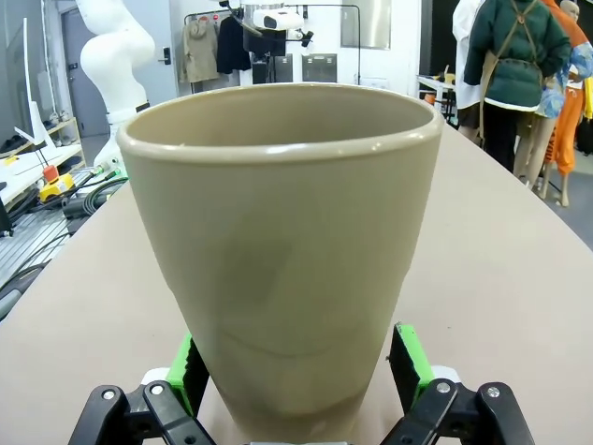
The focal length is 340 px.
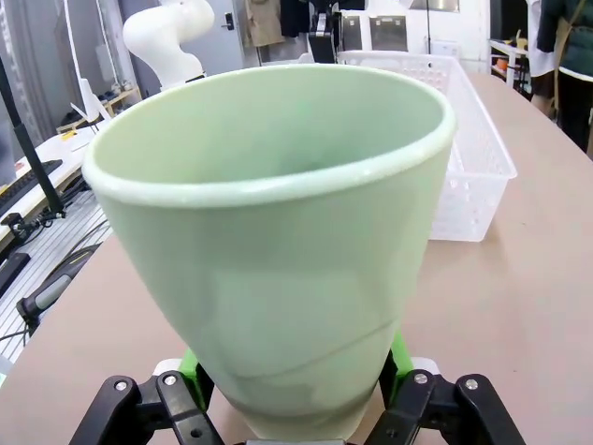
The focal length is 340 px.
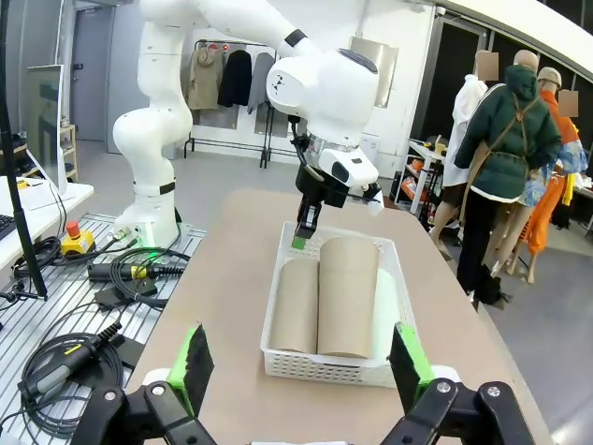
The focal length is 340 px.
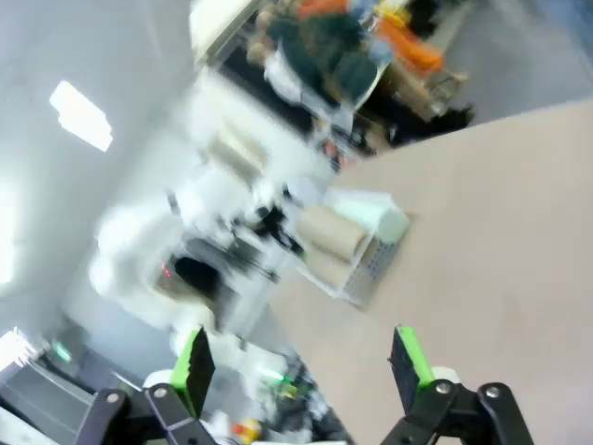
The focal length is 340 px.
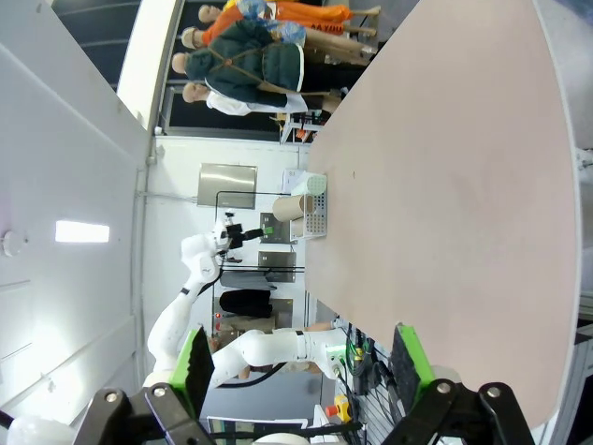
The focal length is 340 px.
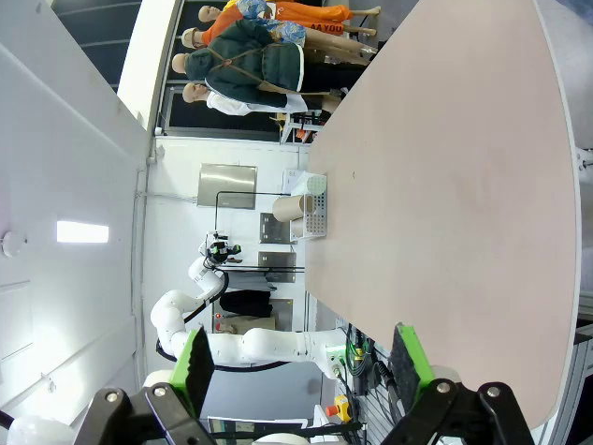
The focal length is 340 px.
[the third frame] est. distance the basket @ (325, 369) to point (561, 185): 2.65 m
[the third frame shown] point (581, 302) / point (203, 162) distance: 4.27 m
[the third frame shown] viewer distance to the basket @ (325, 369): 0.42 m
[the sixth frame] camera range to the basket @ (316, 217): 1.13 m
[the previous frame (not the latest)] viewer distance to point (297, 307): 4.45 m
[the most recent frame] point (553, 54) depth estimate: 0.23 m
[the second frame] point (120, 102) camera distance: 2.93 m
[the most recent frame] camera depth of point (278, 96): 2.34 m
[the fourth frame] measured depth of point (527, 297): 0.31 m
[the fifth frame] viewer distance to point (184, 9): 4.48 m
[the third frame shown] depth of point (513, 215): 1.97 m
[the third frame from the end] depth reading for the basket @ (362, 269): 0.60 m
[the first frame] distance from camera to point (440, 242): 0.31 m
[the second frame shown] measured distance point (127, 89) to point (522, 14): 4.41 m
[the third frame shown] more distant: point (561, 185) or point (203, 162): point (203, 162)
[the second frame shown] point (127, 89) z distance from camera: 2.92 m
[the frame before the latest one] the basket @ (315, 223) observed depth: 1.08 m
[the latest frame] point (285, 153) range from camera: 4.66 m
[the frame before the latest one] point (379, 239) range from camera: 0.65 m
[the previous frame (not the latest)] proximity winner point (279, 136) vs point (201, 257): point (201, 257)
